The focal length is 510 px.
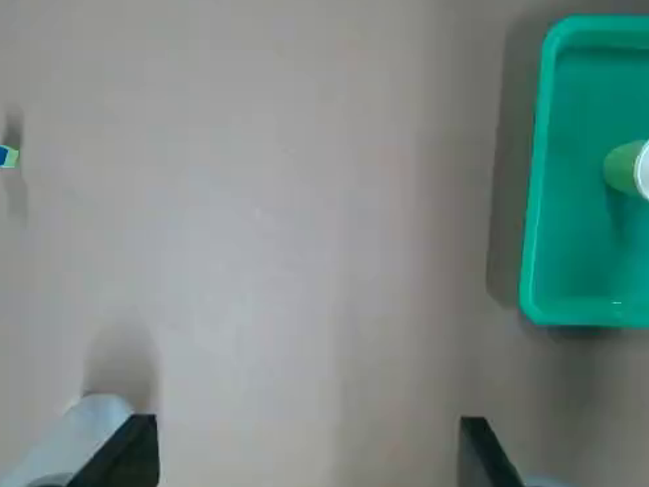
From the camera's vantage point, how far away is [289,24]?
0.567 meters

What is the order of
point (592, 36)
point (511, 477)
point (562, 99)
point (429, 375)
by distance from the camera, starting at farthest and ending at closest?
1. point (429, 375)
2. point (562, 99)
3. point (592, 36)
4. point (511, 477)

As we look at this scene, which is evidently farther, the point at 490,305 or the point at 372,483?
the point at 372,483

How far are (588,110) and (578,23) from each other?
0.316 feet

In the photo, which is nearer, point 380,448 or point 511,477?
point 511,477

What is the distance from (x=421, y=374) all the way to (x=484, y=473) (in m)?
0.529

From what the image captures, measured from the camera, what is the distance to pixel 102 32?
0.578 meters

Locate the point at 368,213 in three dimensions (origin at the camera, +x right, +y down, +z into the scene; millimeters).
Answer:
(51, -35, 593)

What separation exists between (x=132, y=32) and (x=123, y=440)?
558 millimetres

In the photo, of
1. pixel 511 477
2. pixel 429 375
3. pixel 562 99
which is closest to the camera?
pixel 511 477

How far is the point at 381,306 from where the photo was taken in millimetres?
609

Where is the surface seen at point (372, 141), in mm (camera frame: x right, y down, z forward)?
(55, -114, 581)

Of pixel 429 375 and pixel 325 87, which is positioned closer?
pixel 325 87

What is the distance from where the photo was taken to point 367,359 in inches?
24.39

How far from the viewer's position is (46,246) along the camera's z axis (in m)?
0.619

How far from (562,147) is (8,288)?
676 millimetres

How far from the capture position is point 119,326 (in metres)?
0.630

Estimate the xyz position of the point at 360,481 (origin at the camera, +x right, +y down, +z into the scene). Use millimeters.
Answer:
(46, 305, 644)

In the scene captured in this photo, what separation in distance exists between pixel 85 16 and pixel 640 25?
59.0 cm

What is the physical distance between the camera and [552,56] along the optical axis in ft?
1.703

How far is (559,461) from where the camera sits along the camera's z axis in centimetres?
62.5

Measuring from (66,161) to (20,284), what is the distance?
163 mm

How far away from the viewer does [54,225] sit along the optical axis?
0.615 m
